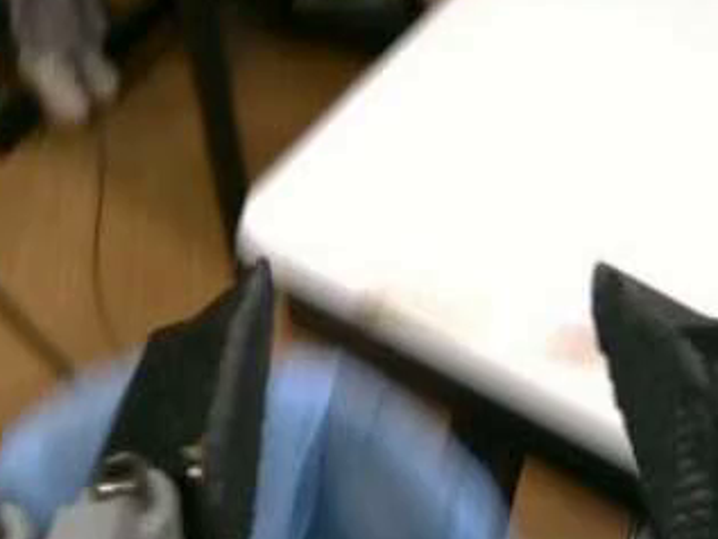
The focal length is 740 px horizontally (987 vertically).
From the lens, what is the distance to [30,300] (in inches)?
61.54

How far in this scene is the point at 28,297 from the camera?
1.572 m

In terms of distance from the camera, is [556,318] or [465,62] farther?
[465,62]

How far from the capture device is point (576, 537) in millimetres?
1101

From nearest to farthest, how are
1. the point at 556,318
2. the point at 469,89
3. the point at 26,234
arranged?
the point at 556,318, the point at 469,89, the point at 26,234

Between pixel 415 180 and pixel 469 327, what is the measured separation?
79 mm

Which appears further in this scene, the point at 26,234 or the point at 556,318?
the point at 26,234

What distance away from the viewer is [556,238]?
0.989 feet

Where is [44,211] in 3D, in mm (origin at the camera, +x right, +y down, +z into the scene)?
(-767, -104, 1781)

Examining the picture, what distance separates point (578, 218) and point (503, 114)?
7.2cm

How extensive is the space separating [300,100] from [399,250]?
5.675ft

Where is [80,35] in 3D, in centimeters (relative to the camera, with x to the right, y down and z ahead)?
(-72.8, -45.6, 192.2)

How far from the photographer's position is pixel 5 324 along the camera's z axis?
1.517 metres

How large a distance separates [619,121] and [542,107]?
37 millimetres

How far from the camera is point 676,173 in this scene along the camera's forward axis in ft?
1.047

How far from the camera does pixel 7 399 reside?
138.9 centimetres

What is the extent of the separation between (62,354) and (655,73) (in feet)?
4.310

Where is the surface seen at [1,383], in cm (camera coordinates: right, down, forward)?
(-70.0, 16.8, 141.5)

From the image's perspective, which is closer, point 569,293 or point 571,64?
point 569,293

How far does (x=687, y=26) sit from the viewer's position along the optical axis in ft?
1.297

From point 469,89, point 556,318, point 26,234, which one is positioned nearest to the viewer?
point 556,318

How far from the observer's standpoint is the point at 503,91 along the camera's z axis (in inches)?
14.81

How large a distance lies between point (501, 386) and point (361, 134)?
0.138 meters
